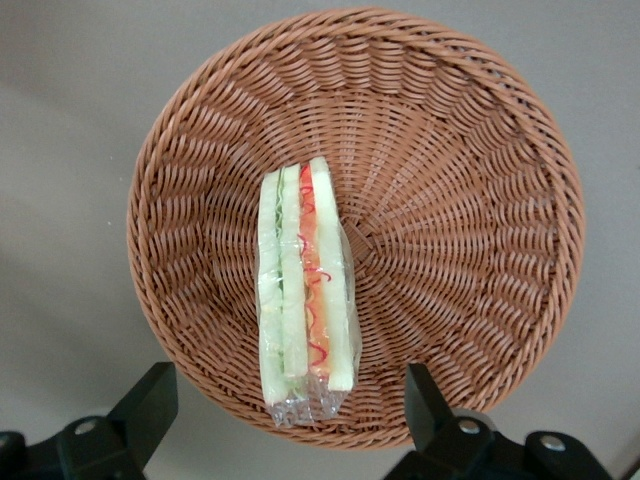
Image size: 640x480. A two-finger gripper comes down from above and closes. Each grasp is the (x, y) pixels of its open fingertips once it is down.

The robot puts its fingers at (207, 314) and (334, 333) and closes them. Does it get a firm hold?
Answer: No

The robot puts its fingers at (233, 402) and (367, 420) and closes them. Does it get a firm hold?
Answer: No

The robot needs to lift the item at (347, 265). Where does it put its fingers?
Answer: [[236, 309], [378, 324]]

